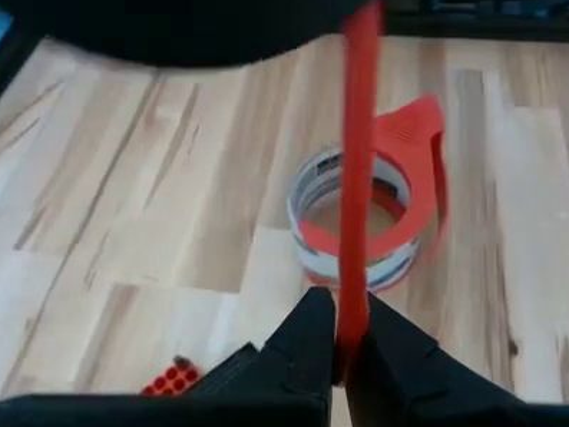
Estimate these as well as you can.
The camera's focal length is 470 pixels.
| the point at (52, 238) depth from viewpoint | 13.2 inches |
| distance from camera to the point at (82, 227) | 13.3 inches |
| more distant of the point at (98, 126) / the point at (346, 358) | The point at (98, 126) |
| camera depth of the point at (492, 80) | 14.6 inches |
